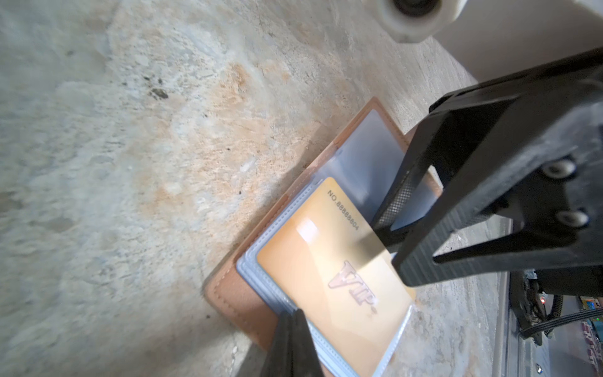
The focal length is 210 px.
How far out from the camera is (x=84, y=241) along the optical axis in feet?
0.230

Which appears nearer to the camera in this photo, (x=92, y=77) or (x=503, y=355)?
(x=92, y=77)

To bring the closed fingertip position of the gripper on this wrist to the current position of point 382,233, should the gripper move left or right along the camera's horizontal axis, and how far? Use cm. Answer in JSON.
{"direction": "right", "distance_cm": 5.2}

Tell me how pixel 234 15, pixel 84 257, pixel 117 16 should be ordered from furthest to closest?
pixel 234 15 > pixel 117 16 > pixel 84 257

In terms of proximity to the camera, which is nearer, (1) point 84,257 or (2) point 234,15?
(1) point 84,257

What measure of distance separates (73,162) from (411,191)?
0.149m

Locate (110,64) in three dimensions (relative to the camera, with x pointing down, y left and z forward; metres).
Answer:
(-0.052, 0.074, 0.086)

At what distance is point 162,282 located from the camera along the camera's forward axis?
0.260ft

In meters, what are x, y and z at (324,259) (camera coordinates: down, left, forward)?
(0.027, -0.017, 0.102)

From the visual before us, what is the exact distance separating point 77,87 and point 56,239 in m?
0.053

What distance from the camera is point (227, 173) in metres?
0.103

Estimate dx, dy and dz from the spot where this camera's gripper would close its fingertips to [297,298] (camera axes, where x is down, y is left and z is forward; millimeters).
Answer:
(-9, -4, 2)

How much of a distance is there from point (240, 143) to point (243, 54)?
55 mm

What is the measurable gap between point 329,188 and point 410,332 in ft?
0.408

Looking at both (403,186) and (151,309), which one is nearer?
(151,309)

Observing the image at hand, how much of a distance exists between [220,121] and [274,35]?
0.264 ft

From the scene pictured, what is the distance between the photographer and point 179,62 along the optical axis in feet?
0.335

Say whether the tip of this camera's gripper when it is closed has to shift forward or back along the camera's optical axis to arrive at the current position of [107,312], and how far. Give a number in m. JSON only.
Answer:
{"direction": "back", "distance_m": 0.025}

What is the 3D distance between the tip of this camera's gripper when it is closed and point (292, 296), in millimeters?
10

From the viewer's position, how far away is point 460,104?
0.352ft

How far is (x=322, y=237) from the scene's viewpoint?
0.103 metres

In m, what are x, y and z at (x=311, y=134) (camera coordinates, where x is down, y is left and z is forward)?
(-0.041, -0.014, 0.141)

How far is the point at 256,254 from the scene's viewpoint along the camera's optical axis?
9.2cm

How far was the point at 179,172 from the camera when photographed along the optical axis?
0.091 meters

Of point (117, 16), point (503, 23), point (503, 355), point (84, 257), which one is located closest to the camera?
point (84, 257)

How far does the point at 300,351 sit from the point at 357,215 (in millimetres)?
66

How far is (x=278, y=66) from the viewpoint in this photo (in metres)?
0.139
